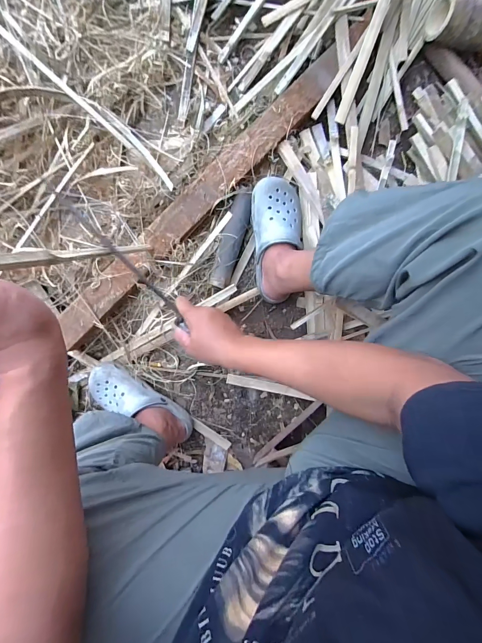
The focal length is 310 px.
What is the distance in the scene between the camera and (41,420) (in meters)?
0.239

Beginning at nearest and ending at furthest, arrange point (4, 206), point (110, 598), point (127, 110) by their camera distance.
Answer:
1. point (110, 598)
2. point (4, 206)
3. point (127, 110)

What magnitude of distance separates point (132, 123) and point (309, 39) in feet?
1.413

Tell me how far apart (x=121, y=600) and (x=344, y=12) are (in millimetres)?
1057

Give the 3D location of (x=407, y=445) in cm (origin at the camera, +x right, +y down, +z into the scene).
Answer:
(14.6, 10.9, 27.1)

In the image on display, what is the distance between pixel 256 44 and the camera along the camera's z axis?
0.705 metres

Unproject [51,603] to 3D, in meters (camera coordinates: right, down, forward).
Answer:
(-0.139, 0.208, 0.228)

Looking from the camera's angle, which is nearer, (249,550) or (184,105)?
(249,550)

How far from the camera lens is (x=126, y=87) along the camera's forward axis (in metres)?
0.670

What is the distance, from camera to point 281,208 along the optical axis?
66.7 cm

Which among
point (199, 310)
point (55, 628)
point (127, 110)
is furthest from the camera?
point (127, 110)

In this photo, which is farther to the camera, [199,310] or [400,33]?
[400,33]

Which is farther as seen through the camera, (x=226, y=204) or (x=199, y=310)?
(x=226, y=204)

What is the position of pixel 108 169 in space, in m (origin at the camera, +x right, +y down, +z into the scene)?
(-0.279, -0.321, 0.650)

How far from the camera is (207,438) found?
0.794m

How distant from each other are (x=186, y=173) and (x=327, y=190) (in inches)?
12.29

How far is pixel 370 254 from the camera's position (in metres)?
0.418

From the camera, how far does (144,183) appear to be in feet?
2.204

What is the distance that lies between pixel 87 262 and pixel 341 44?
2.405 feet

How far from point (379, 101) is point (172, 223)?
1.843ft

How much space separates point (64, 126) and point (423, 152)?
2.470 ft

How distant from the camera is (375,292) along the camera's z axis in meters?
0.433

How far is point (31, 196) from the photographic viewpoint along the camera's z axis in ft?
2.127
